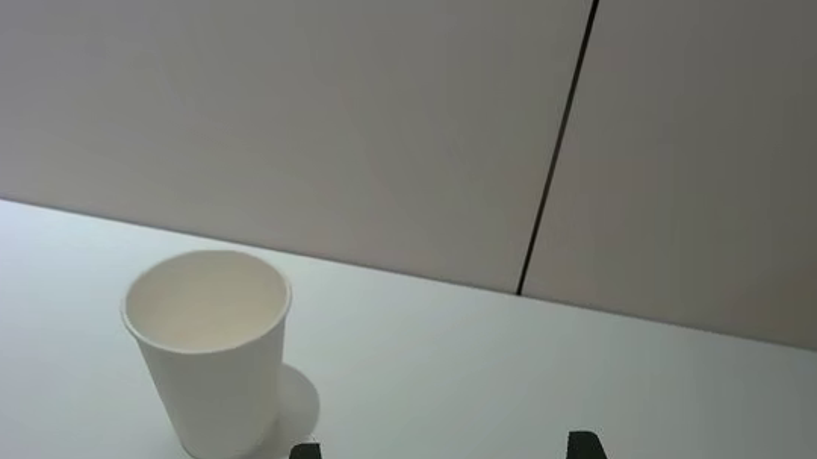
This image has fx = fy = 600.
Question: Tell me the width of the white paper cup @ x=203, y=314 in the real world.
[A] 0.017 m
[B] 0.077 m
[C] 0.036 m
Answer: [B]

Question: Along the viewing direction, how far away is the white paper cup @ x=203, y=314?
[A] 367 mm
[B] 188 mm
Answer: [A]

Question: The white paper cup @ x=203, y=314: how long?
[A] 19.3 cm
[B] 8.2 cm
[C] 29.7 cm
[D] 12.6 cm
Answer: [D]

